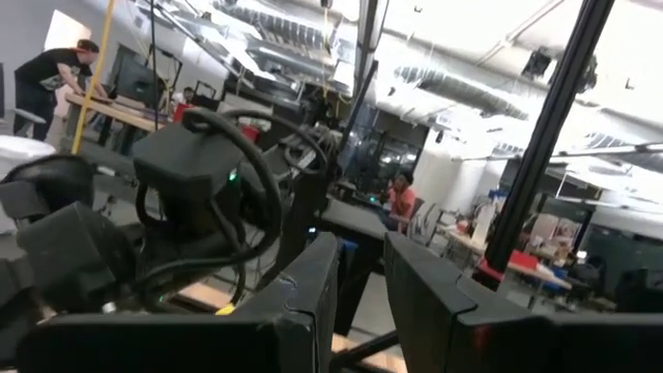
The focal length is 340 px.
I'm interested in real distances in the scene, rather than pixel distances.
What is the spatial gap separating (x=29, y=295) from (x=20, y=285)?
10mm

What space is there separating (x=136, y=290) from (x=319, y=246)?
170 mm

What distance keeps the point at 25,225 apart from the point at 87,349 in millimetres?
258

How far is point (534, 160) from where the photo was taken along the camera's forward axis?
604mm

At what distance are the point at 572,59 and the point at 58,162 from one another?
753 mm

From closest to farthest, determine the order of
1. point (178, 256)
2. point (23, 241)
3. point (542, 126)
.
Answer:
point (23, 241)
point (178, 256)
point (542, 126)

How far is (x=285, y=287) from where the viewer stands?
68 millimetres

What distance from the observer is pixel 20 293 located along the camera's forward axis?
7.72 inches

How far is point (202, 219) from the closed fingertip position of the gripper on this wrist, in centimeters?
16.2

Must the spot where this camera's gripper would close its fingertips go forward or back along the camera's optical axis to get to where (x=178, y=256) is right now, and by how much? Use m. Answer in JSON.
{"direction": "forward", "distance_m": 0.130}

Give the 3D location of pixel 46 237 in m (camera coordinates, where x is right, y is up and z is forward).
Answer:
(-0.160, -0.027, 0.185)

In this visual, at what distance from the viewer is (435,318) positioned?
0.071 m

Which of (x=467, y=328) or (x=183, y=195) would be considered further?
(x=183, y=195)

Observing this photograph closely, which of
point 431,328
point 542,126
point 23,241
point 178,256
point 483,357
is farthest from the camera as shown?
point 542,126

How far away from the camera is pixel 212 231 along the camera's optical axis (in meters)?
0.248

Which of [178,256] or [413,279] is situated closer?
[413,279]

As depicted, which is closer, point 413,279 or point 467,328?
point 467,328

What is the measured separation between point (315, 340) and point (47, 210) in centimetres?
26.9

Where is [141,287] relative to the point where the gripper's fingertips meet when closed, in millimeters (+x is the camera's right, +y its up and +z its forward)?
(-133, -43, 102)

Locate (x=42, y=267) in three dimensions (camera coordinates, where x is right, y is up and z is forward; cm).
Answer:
(-15.8, -4.2, 18.0)

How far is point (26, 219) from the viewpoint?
0.225 meters

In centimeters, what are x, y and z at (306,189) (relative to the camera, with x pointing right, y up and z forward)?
(-4.8, 0.1, 57.3)

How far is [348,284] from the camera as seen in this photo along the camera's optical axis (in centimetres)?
117.4

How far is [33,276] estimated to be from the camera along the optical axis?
0.178 m

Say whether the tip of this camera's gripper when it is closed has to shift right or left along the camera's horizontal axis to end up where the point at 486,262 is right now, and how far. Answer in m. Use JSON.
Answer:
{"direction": "right", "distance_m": 0.275}

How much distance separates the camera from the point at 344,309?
115.6 centimetres
